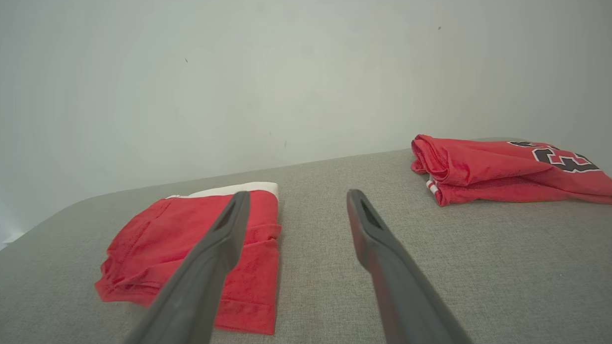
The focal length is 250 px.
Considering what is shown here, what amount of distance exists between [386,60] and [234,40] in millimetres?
350

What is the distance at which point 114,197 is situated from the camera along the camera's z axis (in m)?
0.524

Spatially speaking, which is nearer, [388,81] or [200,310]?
[200,310]

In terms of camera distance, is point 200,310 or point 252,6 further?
point 252,6

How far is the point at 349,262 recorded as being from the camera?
0.237 m

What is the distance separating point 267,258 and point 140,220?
5.99 inches

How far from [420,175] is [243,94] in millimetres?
462

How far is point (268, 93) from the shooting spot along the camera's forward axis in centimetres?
61.6

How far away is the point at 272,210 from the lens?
11.22 inches

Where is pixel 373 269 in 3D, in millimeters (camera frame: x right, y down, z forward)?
(22, 33, 78)

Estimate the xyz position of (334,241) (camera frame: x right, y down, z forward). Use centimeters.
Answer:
(3.1, 7.8, 26.7)

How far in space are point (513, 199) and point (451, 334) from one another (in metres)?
0.302

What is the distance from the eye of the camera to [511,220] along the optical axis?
0.250 m

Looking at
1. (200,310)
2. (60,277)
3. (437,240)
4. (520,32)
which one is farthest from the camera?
(520,32)

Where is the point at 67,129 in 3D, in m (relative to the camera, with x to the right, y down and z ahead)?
(-0.703, -0.127, 0.704)

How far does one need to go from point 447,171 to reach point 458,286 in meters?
0.139

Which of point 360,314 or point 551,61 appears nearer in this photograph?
point 360,314

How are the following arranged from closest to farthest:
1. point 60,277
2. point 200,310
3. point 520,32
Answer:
point 200,310
point 60,277
point 520,32

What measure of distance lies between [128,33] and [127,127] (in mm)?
237

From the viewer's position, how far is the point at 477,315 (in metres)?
0.173

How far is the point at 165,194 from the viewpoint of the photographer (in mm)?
470

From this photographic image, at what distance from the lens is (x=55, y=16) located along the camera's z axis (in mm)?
586

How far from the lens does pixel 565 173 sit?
0.262 m
